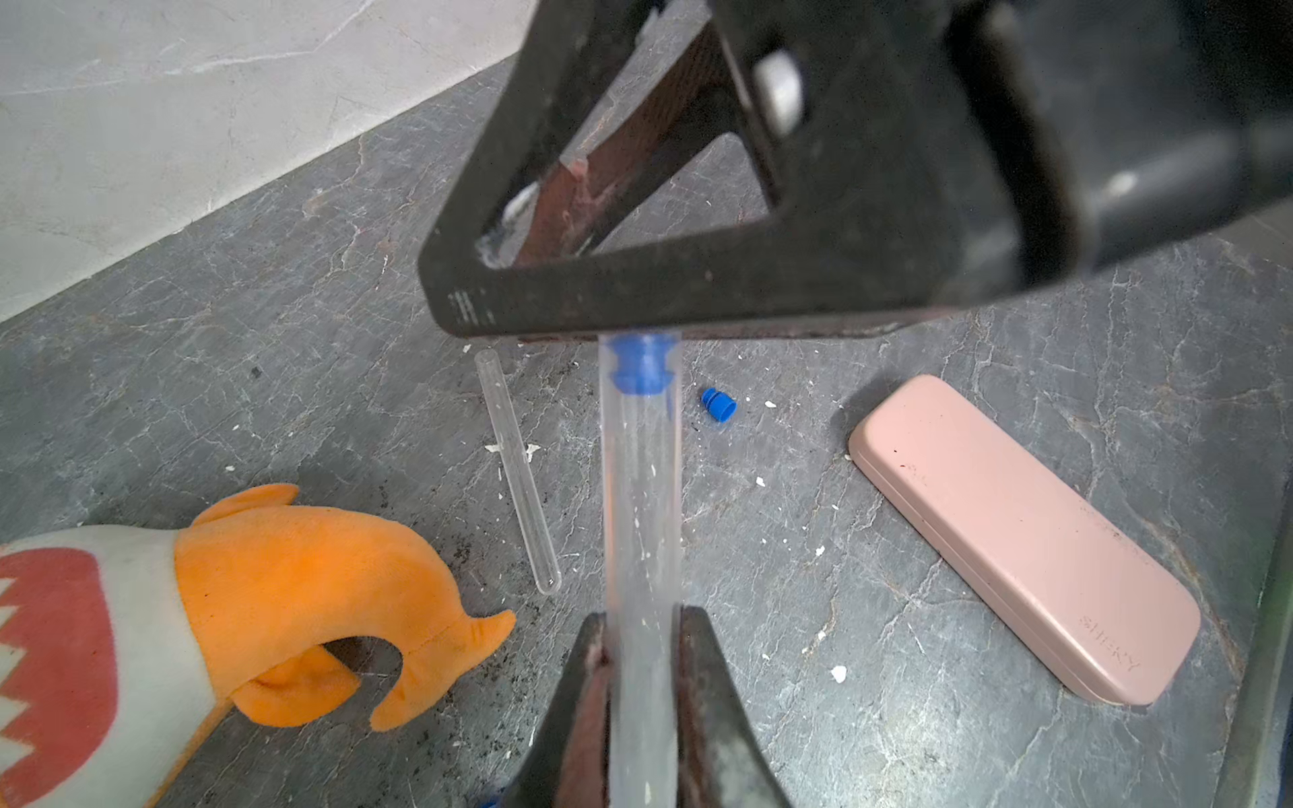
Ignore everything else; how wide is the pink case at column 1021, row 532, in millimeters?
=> 73 millimeters
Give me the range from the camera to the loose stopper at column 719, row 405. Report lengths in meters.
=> 0.286 meters
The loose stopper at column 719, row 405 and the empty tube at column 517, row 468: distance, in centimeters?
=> 13.0 centimeters
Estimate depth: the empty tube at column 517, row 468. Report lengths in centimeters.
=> 27.2 centimeters
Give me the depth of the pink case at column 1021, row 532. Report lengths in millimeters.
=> 233 millimeters
